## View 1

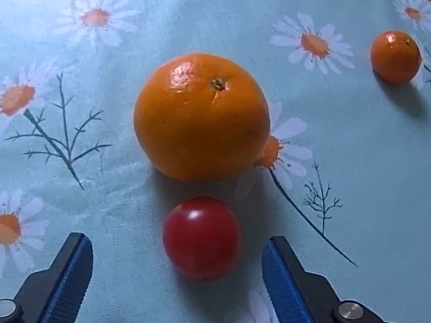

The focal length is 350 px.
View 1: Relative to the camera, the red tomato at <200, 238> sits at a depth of 12.5 centimetres.
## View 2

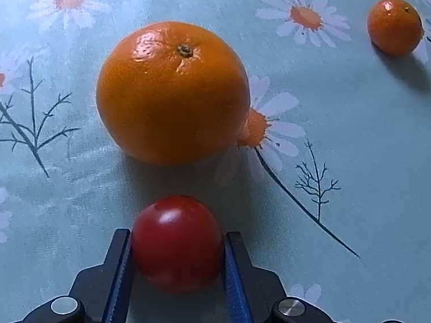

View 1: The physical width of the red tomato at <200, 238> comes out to 2.9 centimetres.
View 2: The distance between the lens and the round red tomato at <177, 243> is 10.3 centimetres.
